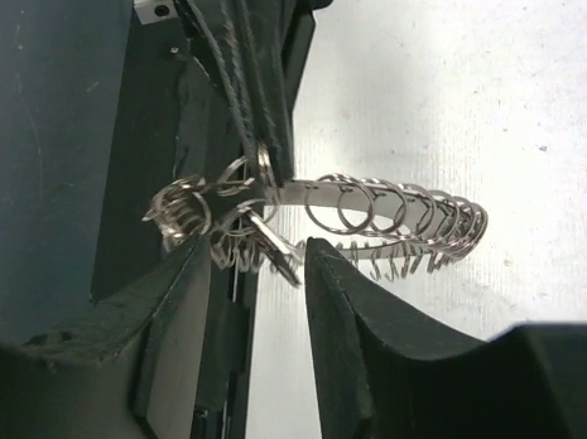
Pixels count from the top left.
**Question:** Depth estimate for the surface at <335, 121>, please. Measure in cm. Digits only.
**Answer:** 43.1

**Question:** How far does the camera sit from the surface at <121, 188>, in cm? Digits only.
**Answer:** 46.3

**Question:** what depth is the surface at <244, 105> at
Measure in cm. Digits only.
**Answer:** 14.9

